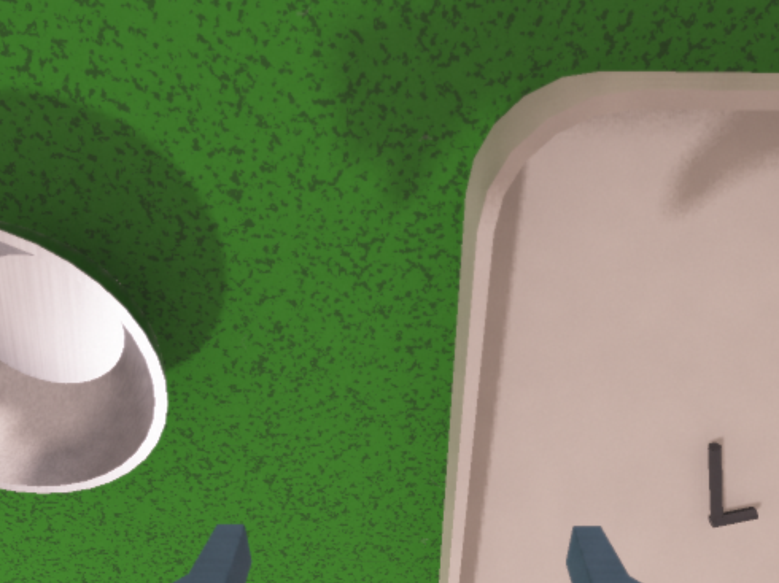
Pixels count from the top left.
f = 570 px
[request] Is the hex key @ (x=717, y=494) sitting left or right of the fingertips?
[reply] right
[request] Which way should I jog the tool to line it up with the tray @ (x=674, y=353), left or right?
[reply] Right, that's it.
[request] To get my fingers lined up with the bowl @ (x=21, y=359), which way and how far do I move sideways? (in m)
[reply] I'd say 0.127 m left.
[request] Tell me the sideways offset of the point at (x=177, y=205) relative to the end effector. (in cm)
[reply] For the point at (x=177, y=205): 6.7 cm left.
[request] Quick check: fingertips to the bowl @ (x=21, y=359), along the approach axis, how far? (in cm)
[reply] The bowl @ (x=21, y=359): 7.2 cm.
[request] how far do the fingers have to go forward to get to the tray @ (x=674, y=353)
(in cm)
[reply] That'd be 7.8 cm.
